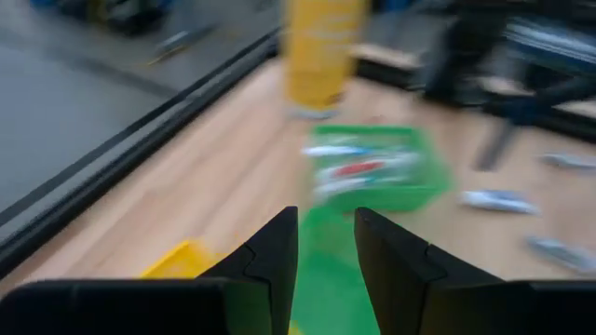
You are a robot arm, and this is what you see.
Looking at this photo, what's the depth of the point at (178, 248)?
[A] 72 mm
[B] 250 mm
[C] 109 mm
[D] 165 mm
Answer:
B
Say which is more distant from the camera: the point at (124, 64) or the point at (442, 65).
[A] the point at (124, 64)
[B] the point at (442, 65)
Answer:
A
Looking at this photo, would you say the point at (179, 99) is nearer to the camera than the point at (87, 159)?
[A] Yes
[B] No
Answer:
B
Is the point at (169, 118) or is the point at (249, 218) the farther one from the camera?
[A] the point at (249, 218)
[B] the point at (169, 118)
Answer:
B
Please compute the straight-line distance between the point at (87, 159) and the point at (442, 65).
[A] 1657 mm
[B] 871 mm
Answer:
A
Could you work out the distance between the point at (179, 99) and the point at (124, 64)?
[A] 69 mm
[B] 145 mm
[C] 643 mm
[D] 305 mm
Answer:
C
